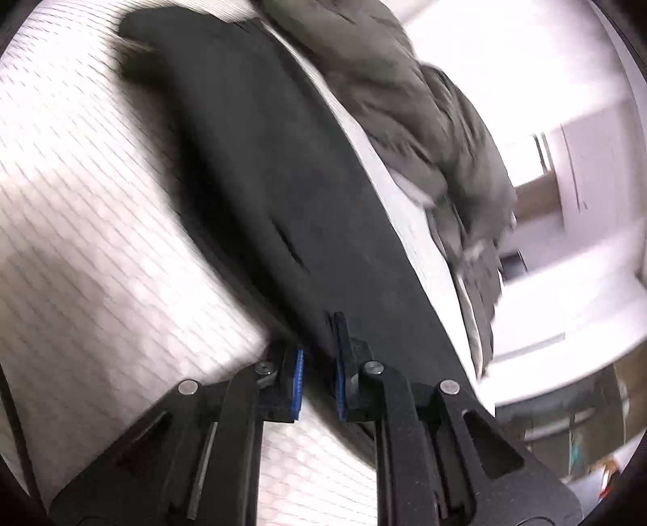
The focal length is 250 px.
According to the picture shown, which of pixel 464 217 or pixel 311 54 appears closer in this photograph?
pixel 311 54

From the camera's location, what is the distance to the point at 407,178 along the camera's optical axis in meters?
0.576

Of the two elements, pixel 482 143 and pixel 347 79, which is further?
pixel 482 143

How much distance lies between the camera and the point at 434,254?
2.002 feet

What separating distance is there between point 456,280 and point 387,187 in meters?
0.393

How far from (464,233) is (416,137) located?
366 mm

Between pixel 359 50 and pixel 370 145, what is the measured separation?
228mm

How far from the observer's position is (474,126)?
660 mm

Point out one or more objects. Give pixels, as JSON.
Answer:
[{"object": "bed", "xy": [81, 242]}, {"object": "pants", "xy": [283, 194]}]

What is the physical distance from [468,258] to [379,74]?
60.3 centimetres

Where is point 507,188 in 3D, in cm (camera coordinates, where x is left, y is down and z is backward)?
(-66.3, -25.2, -65.9)

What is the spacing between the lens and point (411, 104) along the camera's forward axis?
461 millimetres

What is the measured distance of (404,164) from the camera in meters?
0.554

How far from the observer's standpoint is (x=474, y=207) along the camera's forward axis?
2.213 ft

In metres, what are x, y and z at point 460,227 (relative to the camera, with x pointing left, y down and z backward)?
(-0.462, -0.108, -0.708)

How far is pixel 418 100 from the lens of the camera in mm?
454

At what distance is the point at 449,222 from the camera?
677mm
